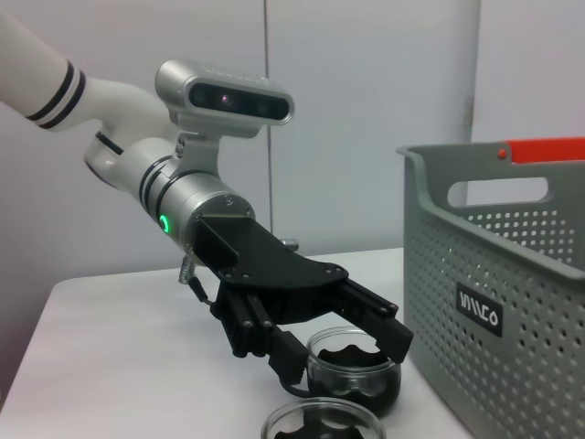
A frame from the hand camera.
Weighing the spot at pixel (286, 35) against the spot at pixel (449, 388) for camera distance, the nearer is the spot at pixel (449, 388).
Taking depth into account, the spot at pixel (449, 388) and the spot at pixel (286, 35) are fifty-two centimetres apart.
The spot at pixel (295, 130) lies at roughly seventy-nine centimetres from the camera.
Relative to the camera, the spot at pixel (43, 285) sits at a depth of seventy-six centimetres.
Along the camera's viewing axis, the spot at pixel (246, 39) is seventy-four centimetres out.
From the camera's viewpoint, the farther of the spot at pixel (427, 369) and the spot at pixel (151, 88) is the spot at pixel (151, 88).
